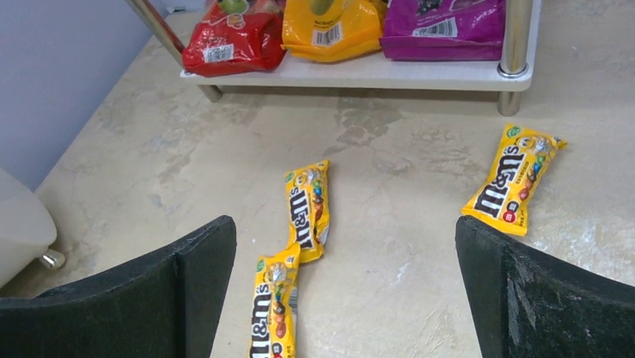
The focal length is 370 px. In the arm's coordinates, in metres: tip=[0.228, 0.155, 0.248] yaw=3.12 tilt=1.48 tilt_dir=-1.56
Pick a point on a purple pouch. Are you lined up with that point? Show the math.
Purple pouch: at (445, 15)
Where the gripper would land if lowered vertically: (425, 339)
Offset right in the image ≈ 0.070 m
Offset up in the image ≈ 0.300 m
Image right, in the arm's axes = (cos(yaw), sin(yaw)) = (cos(3.12), sin(3.12)) = (-1.000, 0.022)
Image up, in the arm's axes = (-sin(yaw), cos(yaw)) = (-0.022, -1.000)
Move = offset right × image right + offset up × image up = 0.070 × (-1.000, 0.022) + 0.300 × (-0.022, -1.000) = (-0.077, -0.298) m
Target = tip + move = (0.228, 0.155) + (-0.077, -0.298) = (0.151, -0.143) m
Distance to move = √((-0.077)² + (-0.298)²) = 0.308 m
Lined up (within 0.02 m)? 0.308 ≥ 0.02, so no
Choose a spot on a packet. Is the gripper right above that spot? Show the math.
Packet: at (306, 181)
Where the gripper would land if lowered vertically: (425, 339)
Offset right in the image ≈ -0.119 m
Offset up in the image ≈ 0.180 m
Image right, in the arm's axes = (cos(yaw), sin(yaw)) = (cos(3.12), sin(3.12)) = (-1.000, 0.022)
Image up, in the arm's axes = (-sin(yaw), cos(yaw)) = (-0.022, -1.000)
Move = offset right × image right + offset up × image up = -0.119 × (-1.000, 0.022) + 0.180 × (-0.022, -1.000) = (0.115, -0.183) m
Target = tip + move = (0.228, 0.155) + (0.115, -0.183) = (0.343, -0.028) m
Distance to move = √(0.115² + (-0.183)²) = 0.216 m
Lined up (within 0.02 m)? 0.216 ≥ 0.02, so no
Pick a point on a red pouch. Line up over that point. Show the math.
Red pouch: at (235, 41)
Where the gripper would land if lowered vertically: (425, 339)
Offset right in the image ≈ -0.196 m
Offset up in the image ≈ 0.359 m
Image right, in the arm's axes = (cos(yaw), sin(yaw)) = (cos(3.12), sin(3.12)) = (-1.000, 0.022)
Image up, in the arm's axes = (-sin(yaw), cos(yaw)) = (-0.022, -1.000)
Move = offset right × image right + offset up × image up = -0.196 × (-1.000, 0.022) + 0.359 × (-0.022, -1.000) = (0.188, -0.363) m
Target = tip + move = (0.228, 0.155) + (0.188, -0.363) = (0.416, -0.208) m
Distance to move = √(0.188² + (-0.363)²) = 0.409 m
Already lined up (within 0.02 m)? 0.409 ≥ 0.02, so no
